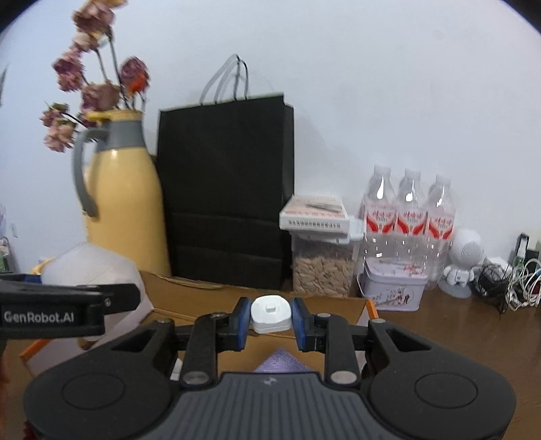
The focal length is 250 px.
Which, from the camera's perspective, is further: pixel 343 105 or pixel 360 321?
pixel 343 105

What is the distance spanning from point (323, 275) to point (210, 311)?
18.1 centimetres

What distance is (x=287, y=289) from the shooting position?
426mm

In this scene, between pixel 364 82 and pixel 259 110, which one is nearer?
pixel 259 110

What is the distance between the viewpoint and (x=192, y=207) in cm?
43.4

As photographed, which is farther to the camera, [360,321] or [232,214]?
[232,214]

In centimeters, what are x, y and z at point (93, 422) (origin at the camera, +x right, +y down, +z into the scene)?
(-3.7, 3.7, 3.2)

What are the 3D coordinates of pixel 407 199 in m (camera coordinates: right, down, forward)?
(0.251, -0.082, 0.410)

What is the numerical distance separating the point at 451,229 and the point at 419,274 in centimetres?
12.7

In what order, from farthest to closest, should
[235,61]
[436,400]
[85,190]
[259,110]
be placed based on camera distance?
1. [235,61]
2. [259,110]
3. [85,190]
4. [436,400]

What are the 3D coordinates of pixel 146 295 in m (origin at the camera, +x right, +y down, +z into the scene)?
(-0.187, 0.078, 0.341)

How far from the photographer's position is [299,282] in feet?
1.339

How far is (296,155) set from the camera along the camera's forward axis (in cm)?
46.7

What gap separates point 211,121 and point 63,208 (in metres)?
0.741

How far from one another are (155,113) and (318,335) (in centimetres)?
61.0

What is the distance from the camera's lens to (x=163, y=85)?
470 millimetres

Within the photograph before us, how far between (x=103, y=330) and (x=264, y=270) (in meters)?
0.324

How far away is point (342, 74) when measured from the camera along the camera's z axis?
388 millimetres

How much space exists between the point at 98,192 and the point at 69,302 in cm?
26.2

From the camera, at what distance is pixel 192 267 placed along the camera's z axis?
1.522 feet

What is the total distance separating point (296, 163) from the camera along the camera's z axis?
0.472 meters

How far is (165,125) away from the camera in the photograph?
400 millimetres

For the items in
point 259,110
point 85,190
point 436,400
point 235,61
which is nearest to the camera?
point 436,400
